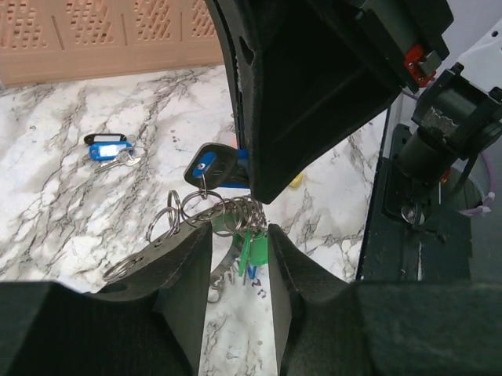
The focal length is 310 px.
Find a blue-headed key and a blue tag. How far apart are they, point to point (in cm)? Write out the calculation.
Blue-headed key: at (222, 164), depth ≈ 14.0 cm
Blue tag: at (102, 150), depth ≈ 35.9 cm
Offset across the image ≈ 16.8 cm
Depth offset = 35.9 - 14.0 = 21.9 cm
Total distance = sqrt(offset across the image^2 + depth offset^2) = sqrt(16.8^2 + 21.9^2) = 27.6 cm
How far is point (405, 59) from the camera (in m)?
0.103
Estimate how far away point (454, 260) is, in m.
0.355
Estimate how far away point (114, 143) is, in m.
0.367
